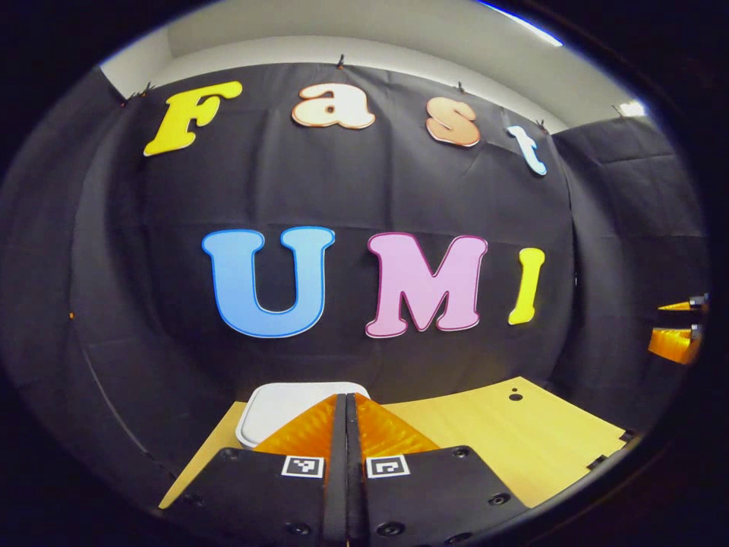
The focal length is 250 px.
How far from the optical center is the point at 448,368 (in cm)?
71.8

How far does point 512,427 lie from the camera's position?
0.502m

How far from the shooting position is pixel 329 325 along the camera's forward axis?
2.015ft

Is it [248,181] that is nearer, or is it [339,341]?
[248,181]

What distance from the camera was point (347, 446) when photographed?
78 mm

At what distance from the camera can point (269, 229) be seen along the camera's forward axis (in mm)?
550

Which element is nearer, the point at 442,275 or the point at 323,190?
the point at 323,190

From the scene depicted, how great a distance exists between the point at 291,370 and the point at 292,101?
900 millimetres

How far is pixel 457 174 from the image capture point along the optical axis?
0.642 meters

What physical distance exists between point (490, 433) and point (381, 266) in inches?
26.04

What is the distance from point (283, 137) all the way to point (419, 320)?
686 millimetres

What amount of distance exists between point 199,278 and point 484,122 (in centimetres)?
110.3

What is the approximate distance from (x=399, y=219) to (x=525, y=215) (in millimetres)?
499

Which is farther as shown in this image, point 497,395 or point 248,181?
point 497,395

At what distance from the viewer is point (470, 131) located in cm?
64.7

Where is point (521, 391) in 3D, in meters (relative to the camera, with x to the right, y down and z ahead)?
(0.624, 0.511, 0.696)

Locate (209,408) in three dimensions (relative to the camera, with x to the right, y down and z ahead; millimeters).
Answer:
(-500, 503, 558)

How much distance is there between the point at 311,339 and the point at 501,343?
0.651 m

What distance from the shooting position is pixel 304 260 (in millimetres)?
574

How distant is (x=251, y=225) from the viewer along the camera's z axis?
1.767 ft

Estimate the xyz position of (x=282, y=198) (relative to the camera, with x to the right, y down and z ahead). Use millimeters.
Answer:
(-199, -212, 551)
